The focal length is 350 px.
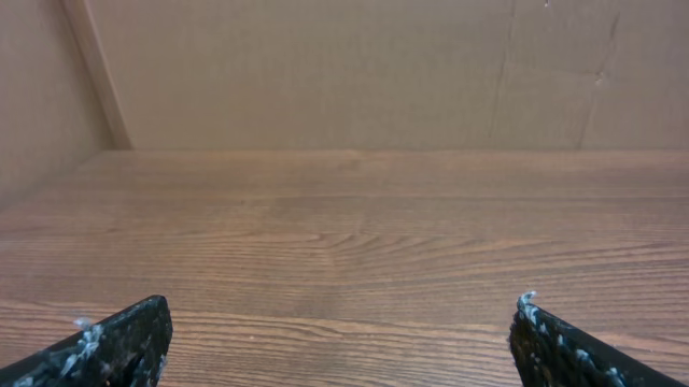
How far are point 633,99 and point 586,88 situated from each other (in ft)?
0.251

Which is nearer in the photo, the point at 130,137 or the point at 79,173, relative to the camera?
the point at 79,173

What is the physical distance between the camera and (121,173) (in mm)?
589

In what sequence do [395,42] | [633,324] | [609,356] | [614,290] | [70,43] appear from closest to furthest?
[609,356] → [633,324] → [614,290] → [395,42] → [70,43]

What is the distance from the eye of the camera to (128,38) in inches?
23.09

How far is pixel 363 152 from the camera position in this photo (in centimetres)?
61.3

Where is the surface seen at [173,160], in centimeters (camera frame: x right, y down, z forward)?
(-30.8, -6.0, 62.3)

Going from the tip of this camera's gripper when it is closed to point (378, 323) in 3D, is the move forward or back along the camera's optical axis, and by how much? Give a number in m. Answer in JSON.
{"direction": "forward", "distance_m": 0.203}

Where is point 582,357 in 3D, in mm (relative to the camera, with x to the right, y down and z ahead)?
(46, 32, 68)

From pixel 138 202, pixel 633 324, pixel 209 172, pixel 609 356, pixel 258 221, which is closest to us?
pixel 609 356

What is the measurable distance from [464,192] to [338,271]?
0.726ft

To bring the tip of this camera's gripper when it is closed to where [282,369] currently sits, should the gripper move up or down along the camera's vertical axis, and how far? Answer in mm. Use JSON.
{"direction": "down", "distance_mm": 100}

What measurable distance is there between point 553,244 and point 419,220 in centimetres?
14.6

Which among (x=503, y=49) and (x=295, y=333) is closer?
(x=295, y=333)

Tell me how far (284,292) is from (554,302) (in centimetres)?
24.5

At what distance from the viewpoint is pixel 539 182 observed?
1.610 feet

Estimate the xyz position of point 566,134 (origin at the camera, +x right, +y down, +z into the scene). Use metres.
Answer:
(0.368, -0.099, 0.578)

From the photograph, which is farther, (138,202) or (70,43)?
(70,43)

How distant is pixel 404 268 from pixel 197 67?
0.491 metres

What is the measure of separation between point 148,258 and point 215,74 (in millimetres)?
347

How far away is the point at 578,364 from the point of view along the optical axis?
0.069 m

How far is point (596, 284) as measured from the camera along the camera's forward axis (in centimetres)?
32.2

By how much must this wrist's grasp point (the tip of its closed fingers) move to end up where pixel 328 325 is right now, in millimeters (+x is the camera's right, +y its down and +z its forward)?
(-14, 78, 203)

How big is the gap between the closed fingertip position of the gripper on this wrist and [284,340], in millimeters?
217

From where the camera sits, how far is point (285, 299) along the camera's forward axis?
32.7 cm

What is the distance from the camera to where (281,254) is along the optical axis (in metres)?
0.383

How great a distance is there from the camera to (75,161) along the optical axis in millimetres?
635
